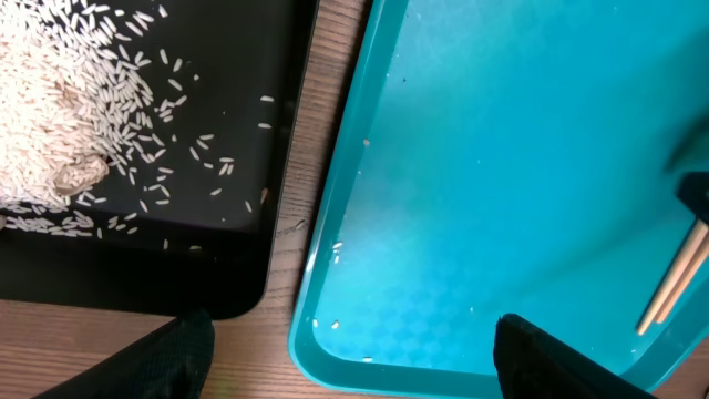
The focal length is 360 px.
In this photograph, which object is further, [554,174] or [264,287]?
[554,174]

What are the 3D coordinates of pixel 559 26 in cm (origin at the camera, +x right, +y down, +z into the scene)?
(9.9, -8.5, 17.3)

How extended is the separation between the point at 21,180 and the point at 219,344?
14.6 cm

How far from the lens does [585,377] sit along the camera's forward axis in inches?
2.43

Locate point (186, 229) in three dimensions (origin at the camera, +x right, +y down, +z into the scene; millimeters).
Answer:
(-94, 16, 200)

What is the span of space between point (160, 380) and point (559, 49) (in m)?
0.209

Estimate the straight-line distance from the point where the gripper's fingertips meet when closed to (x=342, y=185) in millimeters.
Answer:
106

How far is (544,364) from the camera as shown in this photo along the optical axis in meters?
0.072

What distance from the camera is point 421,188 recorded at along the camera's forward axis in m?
0.204

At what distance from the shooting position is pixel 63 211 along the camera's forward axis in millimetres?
187

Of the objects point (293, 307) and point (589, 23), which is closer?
point (589, 23)

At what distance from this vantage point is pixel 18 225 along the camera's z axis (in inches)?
7.39

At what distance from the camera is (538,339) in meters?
0.076

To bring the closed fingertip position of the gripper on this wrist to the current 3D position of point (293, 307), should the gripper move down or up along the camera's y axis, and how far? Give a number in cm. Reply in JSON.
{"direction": "down", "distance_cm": 3.6}

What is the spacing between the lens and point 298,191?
200 millimetres

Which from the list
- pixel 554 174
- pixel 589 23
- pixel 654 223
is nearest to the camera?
pixel 589 23

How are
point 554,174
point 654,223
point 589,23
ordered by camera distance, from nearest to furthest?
point 589,23 < point 554,174 < point 654,223

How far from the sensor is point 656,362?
0.285 meters

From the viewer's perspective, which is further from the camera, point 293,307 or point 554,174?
point 293,307

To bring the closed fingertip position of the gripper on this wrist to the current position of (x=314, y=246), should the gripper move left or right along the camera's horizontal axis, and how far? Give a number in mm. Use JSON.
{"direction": "left", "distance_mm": 22}

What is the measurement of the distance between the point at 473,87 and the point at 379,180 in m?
0.068

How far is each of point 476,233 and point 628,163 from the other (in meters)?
0.097

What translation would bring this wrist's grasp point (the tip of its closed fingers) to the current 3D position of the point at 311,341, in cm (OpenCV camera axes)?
(-2.8, 6.1, 14.6)

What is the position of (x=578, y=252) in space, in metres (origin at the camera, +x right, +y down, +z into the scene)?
(0.148, 0.034, 0.237)

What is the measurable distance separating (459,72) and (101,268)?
8.32 inches

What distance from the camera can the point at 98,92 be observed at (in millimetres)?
164

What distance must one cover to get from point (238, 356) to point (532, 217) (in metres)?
0.216
